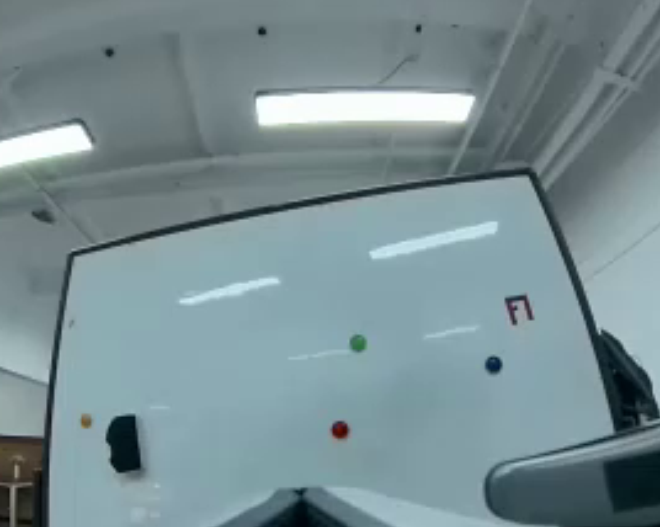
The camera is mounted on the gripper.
The point at 60,89 is how far from the camera? A rough figure will do. -> 7 feet
The point at 254,67 is how far from the camera? A rough figure will do. -> 8 feet
The eraser located at 124,444 is how far from the camera? A rough figure will do. -> 2 feet
The whiteboard located at 227,378 is how far from the camera? A rough figure will do. -> 2 feet
The point at 25,496 is how far from the camera? A rough figure will do. -> 12 feet
The point at 493,144 is how far from the camera? A rough figure will do. -> 10 feet
How much farther from the camera is the point at 163,40 than the point at 511,493? A rough figure will do. -> 6 feet
